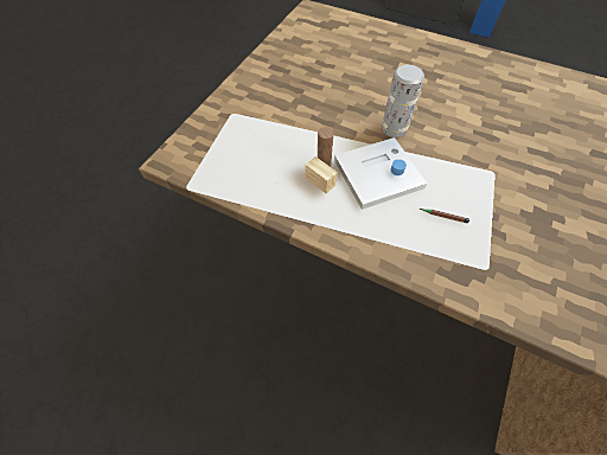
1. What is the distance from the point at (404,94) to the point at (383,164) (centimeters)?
approx. 13 centimeters
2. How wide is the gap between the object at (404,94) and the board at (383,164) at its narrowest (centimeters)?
approx. 1 centimeter
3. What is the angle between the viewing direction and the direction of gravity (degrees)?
approx. 31°
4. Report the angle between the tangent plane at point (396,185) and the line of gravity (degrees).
approx. 89°
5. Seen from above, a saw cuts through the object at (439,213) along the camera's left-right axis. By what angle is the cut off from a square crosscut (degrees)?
approx. 71°
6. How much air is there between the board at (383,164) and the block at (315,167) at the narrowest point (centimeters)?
approx. 2 centimeters
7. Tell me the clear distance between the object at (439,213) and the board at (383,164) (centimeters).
approx. 4 centimeters
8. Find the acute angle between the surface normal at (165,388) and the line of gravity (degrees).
approx. 0°
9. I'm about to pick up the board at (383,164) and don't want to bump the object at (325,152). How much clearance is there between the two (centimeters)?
approx. 1 centimeter
